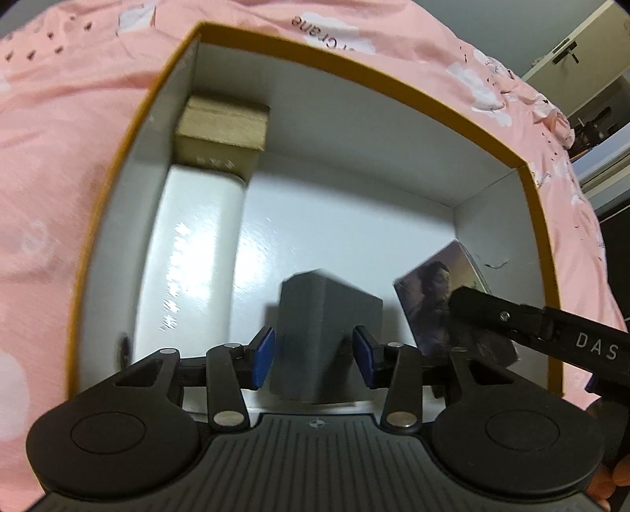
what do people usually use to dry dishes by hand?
a tea towel

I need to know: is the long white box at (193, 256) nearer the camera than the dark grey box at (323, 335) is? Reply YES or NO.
NO

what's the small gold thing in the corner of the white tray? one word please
box

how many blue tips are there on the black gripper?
there are two blue tips.

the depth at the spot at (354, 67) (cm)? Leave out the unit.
15.8

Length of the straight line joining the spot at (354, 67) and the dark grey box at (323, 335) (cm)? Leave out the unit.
16.3

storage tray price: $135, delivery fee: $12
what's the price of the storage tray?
$135

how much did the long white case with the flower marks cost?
i can't tell its price from the photo.

